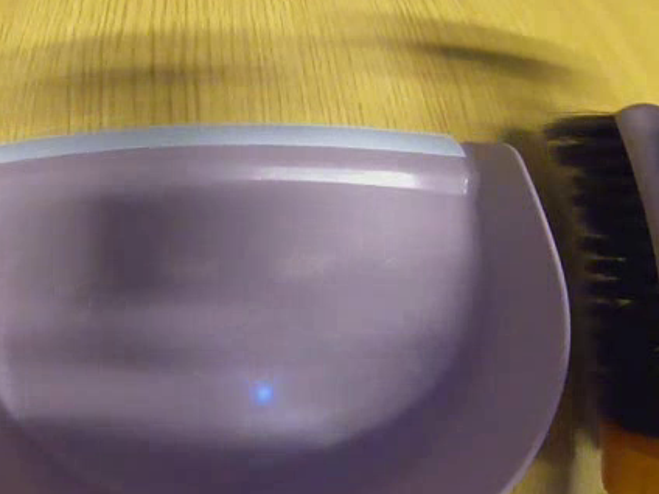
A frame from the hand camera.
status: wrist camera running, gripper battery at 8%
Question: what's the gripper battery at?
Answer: 8%

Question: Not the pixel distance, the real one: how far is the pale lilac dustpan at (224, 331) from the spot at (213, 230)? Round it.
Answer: In the real scene, the pale lilac dustpan at (224, 331) and the spot at (213, 230) are separated by 4 centimetres, point to point.

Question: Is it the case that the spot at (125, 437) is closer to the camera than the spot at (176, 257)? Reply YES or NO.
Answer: YES

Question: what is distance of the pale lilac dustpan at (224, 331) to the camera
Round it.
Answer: Measured from the camera, the pale lilac dustpan at (224, 331) is 15 centimetres away.

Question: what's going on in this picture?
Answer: it's a slightly blurry close-up of a purplish dustpan with a pale lip on a yellowish wood-grain surface, with a black-bristled brush at the right edge.

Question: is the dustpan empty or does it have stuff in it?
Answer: it looks empty, with just a small blue spot of light showing on it.

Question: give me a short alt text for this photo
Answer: a dustpan and a dark-bristled brush close up over a wood-grain surface.

